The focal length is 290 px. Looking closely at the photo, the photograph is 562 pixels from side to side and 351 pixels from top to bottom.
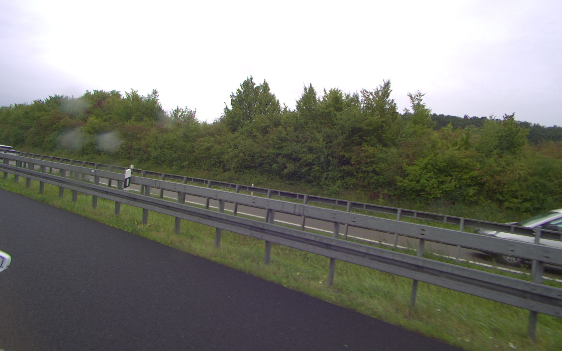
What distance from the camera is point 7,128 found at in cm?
6599

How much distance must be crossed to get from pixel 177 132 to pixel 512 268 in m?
33.9

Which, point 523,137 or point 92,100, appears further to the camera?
point 92,100

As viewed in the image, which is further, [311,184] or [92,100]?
[92,100]

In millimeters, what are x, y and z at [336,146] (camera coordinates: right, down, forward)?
(4474, -2903, 23769)

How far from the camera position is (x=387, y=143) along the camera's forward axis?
77.2 ft

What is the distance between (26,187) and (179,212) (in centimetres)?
952

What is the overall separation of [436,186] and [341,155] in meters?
7.79

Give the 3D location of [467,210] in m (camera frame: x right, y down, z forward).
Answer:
(11.39, 1.62, 17.77)

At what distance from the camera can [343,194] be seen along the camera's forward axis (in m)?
22.5

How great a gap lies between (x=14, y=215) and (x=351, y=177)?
20382 mm

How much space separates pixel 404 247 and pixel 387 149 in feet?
50.1

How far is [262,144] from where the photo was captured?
1059 inches

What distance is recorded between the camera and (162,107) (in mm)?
45116

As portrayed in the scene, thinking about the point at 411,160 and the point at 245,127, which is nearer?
the point at 411,160

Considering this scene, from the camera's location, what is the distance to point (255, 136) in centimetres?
2892

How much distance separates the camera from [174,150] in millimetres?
33943

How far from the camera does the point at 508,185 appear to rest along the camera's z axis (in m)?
17.6

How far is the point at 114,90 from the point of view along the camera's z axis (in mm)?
60279

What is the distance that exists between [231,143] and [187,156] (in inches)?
234

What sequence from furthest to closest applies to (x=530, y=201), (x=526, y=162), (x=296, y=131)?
1. (x=296, y=131)
2. (x=526, y=162)
3. (x=530, y=201)

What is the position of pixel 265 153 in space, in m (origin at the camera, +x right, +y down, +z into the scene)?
(-1.49, -2.58, 26.05)

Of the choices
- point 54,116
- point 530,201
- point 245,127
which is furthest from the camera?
point 54,116
